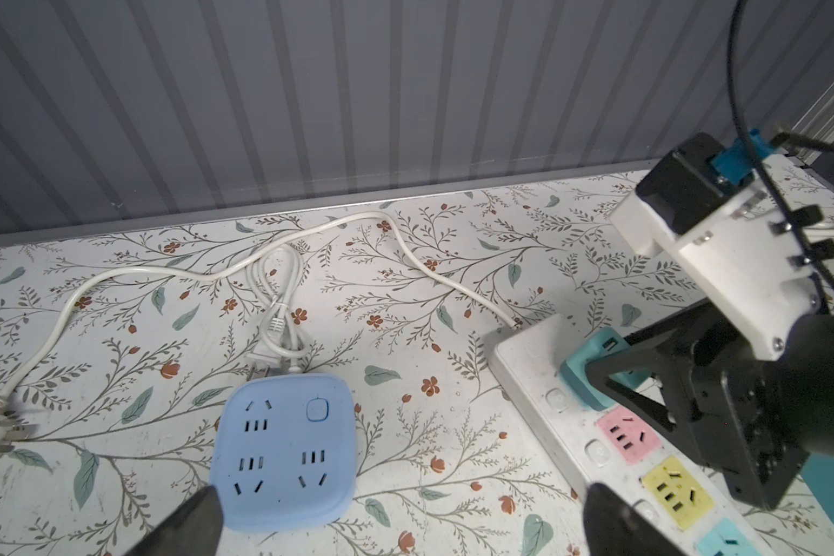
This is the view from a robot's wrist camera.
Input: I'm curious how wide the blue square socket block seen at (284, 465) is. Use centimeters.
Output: About 10.0 centimeters
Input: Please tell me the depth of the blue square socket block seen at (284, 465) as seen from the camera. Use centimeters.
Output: About 25.0 centimeters
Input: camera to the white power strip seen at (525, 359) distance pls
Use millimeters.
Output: About 302 millimeters
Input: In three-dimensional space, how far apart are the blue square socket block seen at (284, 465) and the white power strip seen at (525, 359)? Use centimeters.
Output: About 20.0 centimeters
